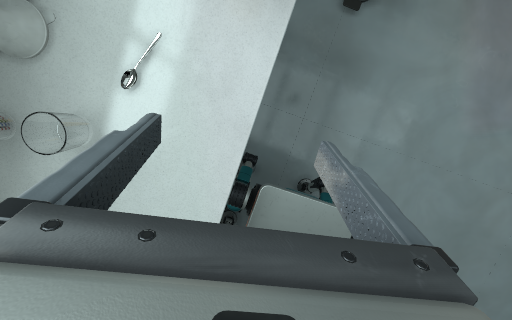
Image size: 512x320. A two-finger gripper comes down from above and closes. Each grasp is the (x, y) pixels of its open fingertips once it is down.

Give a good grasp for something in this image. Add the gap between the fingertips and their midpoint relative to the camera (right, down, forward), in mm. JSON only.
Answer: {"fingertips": [[132, 59], [144, 71]], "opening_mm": 34, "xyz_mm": [-246, -199, 529]}

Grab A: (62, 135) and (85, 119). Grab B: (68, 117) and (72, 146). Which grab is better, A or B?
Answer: A

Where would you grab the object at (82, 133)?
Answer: [[67, 109], [73, 154]]

